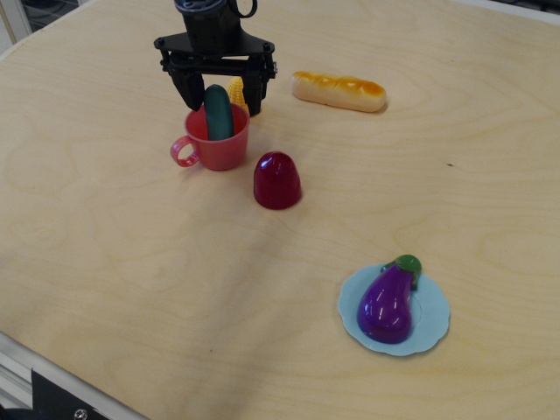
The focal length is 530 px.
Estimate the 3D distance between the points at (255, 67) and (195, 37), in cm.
5.3
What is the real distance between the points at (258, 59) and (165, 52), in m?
0.08
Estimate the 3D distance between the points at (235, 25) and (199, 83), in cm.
6.9
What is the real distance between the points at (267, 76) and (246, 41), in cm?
3.3
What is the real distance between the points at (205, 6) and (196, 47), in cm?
4.3
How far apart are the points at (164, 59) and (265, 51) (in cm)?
9.4
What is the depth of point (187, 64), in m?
0.45
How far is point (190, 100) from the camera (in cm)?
47.8
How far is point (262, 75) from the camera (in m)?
0.44
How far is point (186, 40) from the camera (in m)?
0.44
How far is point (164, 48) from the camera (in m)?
0.44
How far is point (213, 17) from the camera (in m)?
0.40
